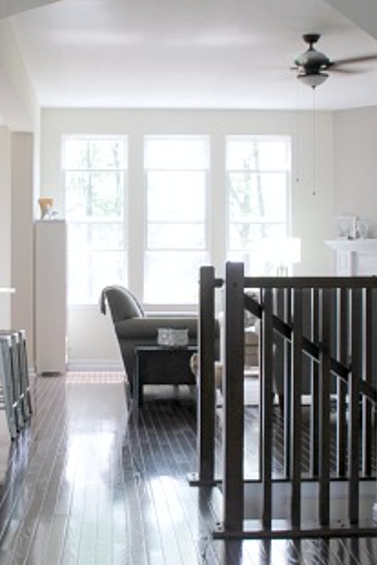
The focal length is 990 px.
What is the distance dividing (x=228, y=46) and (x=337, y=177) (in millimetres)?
3642

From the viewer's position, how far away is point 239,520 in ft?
12.4

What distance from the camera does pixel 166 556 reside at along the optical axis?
136 inches

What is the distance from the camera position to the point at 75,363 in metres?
11.3

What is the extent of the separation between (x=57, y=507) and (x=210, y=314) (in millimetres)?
1131

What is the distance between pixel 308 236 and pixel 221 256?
1065 mm

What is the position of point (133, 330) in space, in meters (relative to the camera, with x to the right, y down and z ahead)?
(-0.43, 0.38, 7.77)

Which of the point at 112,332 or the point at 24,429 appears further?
the point at 112,332

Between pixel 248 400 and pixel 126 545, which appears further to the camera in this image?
pixel 248 400

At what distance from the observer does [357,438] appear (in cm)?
396

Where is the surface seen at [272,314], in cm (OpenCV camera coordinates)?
(33, 13, 392)

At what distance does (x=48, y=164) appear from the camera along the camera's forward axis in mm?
11474

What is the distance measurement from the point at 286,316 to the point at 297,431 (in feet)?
1.78

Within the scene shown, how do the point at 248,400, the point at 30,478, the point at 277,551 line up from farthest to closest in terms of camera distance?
the point at 248,400 → the point at 30,478 → the point at 277,551

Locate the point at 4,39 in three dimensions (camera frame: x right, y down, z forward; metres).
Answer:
(-1.33, -1.76, 7.12)

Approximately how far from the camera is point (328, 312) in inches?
157

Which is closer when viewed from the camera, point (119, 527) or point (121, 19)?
point (119, 527)

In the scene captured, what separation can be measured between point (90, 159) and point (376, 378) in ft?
25.8

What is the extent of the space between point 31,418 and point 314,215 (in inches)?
223

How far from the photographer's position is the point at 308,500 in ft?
14.8

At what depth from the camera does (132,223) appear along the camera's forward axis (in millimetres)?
11524

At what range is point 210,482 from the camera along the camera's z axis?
184 inches

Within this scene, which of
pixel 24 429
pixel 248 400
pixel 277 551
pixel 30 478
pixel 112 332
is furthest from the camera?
pixel 112 332
